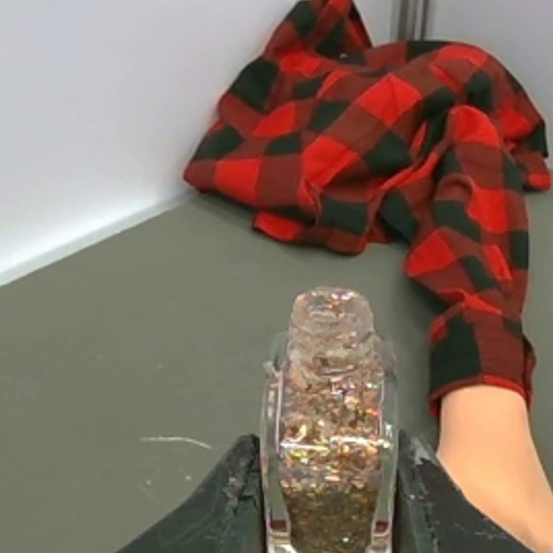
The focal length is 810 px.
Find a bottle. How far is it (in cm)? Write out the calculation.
Pixel: (331, 393)
Opposite edges: (263, 440), (397, 440)
Size in the image = 397 − 263 = 134 px
Actual size ≈ 1.9 cm
Depth = focal length × actual size ÷ size in the image = 810 × 1.9 ÷ 134 = 11.5 cm
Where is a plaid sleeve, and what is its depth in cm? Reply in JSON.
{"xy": [353, 145], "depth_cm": 59.5}
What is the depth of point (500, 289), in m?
0.519
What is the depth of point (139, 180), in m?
0.645
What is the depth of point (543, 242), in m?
0.619
